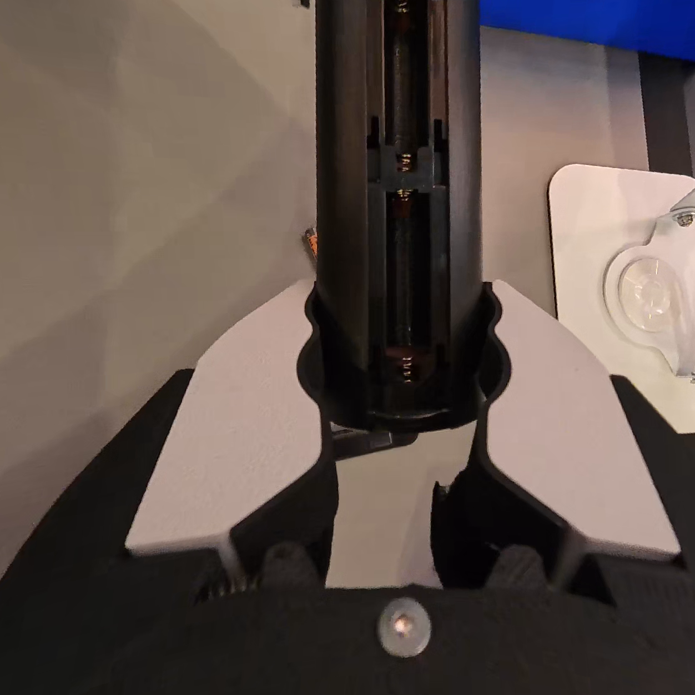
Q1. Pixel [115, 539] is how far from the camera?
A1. 0.068 m

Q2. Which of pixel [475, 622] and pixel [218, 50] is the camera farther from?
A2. Pixel [218, 50]

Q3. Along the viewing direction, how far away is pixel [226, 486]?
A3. 0.073 m

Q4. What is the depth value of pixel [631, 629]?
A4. 0.048 m

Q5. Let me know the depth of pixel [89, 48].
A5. 0.321 m

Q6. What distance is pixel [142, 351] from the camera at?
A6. 0.310 m

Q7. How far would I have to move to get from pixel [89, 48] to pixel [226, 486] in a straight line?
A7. 0.372 m

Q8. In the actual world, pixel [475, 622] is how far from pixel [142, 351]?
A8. 0.297 m

